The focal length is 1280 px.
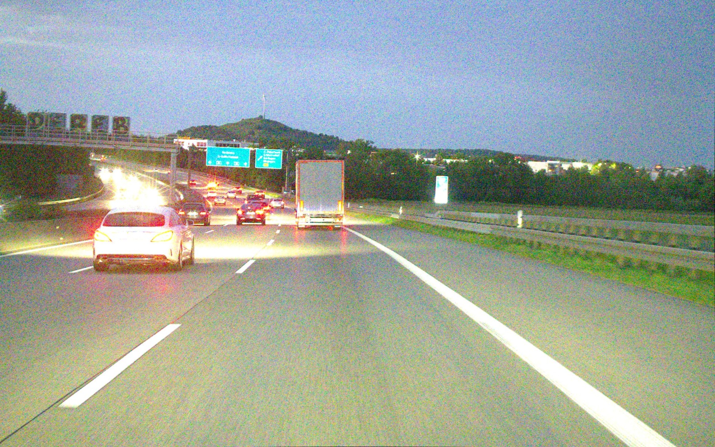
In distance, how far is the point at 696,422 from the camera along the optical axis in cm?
891

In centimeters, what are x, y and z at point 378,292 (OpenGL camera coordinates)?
(40, -122, -2133)

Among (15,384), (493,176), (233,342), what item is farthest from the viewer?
(493,176)

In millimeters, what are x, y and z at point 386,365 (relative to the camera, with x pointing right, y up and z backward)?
(294, -1367, -11957)

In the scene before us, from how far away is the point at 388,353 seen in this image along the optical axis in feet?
41.6

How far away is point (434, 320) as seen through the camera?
16.4 m

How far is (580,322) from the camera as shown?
16256 mm

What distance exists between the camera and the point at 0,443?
7986 mm

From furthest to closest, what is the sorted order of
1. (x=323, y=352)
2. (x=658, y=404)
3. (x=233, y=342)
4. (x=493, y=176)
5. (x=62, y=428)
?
(x=493, y=176), (x=233, y=342), (x=323, y=352), (x=658, y=404), (x=62, y=428)

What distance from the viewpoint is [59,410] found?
30.3ft

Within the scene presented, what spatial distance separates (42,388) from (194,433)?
2.38m

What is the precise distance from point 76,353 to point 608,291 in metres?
11.6

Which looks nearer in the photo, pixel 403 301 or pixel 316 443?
pixel 316 443

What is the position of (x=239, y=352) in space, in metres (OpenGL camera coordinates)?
(-1.17, -1.33, -12.83)

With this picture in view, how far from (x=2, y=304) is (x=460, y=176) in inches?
2207

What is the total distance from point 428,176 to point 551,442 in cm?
6571

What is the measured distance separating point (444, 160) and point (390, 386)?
6341 cm

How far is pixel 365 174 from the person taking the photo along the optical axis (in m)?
67.9

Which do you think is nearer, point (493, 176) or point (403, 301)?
point (403, 301)

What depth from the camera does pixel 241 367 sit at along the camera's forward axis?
11.6m

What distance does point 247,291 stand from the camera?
2142cm

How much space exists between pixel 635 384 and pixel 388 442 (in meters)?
3.44
